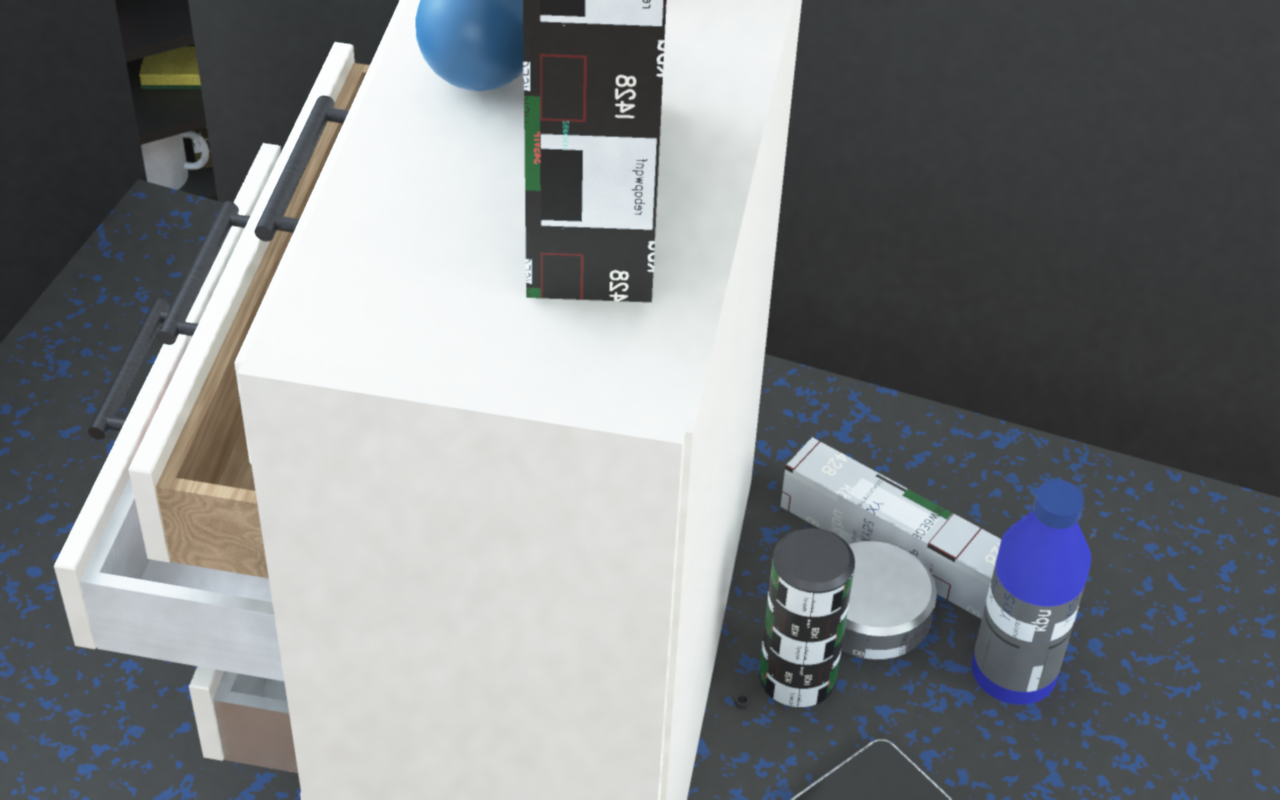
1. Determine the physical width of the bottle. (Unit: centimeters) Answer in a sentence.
It measures about 6 centimeters.
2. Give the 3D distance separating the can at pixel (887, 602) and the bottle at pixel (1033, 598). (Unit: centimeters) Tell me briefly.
Roughly 13 centimeters.
